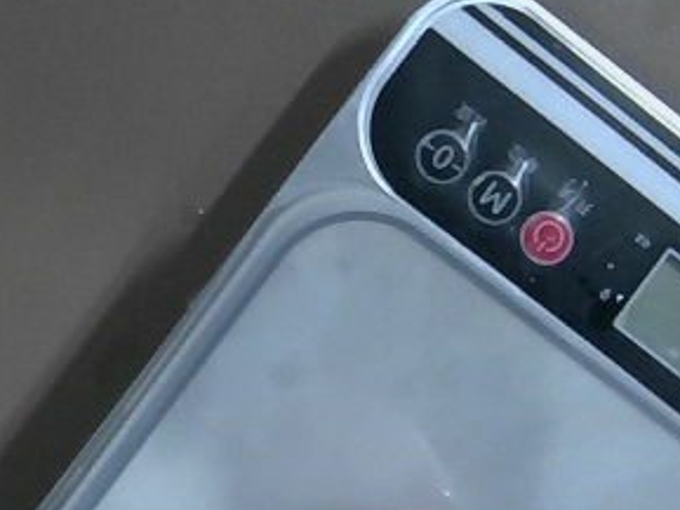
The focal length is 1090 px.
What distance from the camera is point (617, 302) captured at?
0.252 metres

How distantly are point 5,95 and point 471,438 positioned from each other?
5.03 inches

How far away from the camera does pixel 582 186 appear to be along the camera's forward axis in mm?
248

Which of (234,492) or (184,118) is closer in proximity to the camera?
(234,492)

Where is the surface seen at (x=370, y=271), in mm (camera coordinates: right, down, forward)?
(6, 3, 229)

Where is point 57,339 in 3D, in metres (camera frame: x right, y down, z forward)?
(-0.066, 0.020, 0.250)

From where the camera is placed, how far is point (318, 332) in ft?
0.754

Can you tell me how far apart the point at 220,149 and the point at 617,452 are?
0.109m

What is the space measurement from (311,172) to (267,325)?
0.036m

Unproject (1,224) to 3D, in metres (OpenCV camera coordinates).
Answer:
(-0.078, -0.007, 0.245)

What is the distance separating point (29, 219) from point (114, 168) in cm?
2.3

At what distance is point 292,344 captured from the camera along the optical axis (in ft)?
0.752

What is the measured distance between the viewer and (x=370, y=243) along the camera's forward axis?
0.228 m

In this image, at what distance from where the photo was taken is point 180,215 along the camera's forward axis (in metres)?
0.253

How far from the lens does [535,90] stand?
0.804 feet

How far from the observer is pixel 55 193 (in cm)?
24.7

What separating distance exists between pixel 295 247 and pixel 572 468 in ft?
0.244

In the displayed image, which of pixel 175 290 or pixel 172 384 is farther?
pixel 175 290

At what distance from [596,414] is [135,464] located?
96 millimetres

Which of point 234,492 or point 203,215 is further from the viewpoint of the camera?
point 203,215

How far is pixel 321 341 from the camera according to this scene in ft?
0.755
